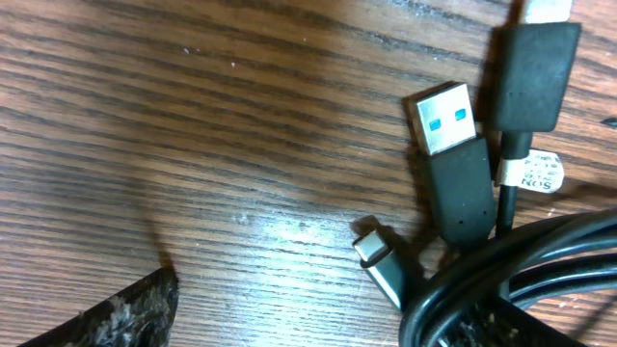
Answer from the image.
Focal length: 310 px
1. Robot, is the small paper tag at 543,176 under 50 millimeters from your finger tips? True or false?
False
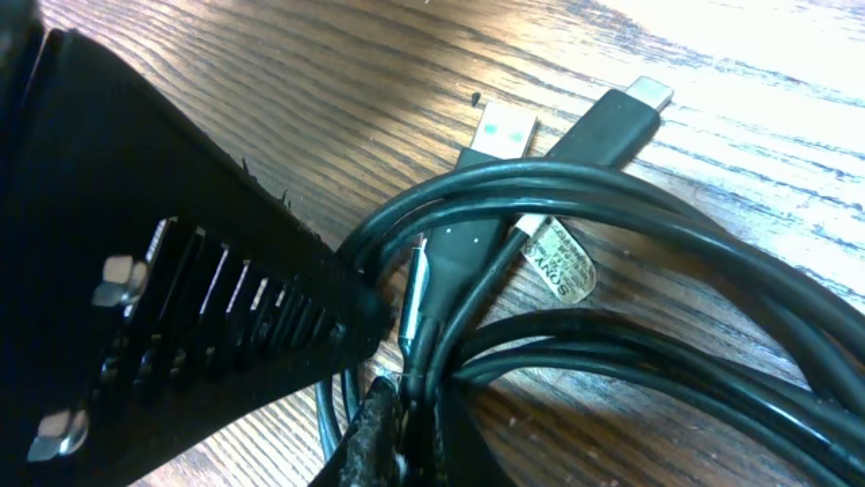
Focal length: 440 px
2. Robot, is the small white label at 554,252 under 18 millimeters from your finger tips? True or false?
False
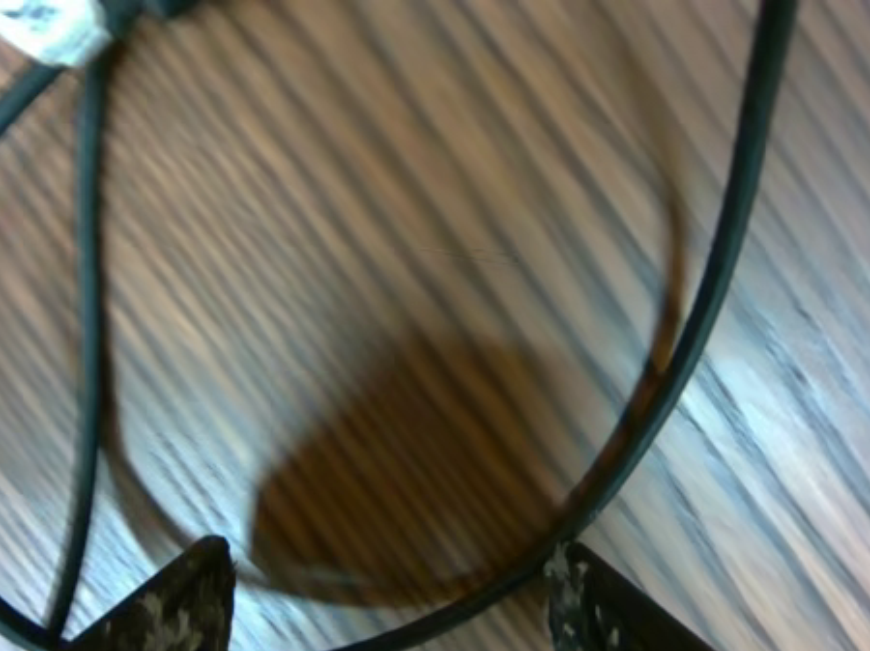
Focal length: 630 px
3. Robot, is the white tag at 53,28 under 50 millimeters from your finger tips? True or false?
False
